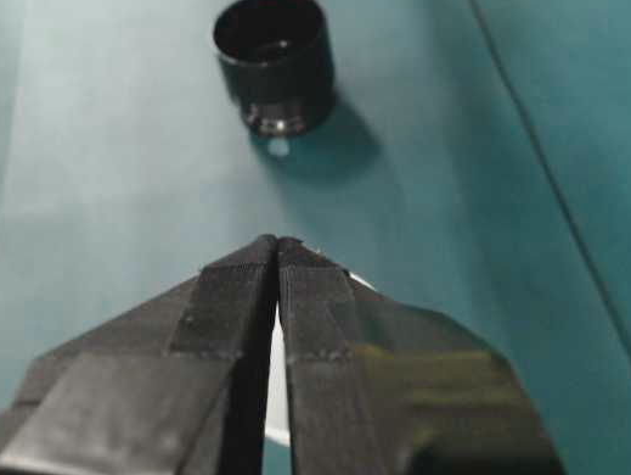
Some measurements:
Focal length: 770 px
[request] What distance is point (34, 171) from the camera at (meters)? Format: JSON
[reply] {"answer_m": 0.505}
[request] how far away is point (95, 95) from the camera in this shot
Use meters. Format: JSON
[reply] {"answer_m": 0.545}
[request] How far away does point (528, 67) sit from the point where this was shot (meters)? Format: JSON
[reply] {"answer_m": 0.498}
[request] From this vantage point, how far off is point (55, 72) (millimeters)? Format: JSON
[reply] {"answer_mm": 568}
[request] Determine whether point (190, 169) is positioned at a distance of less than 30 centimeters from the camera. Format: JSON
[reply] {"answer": false}
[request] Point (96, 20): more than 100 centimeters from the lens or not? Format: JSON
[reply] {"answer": false}
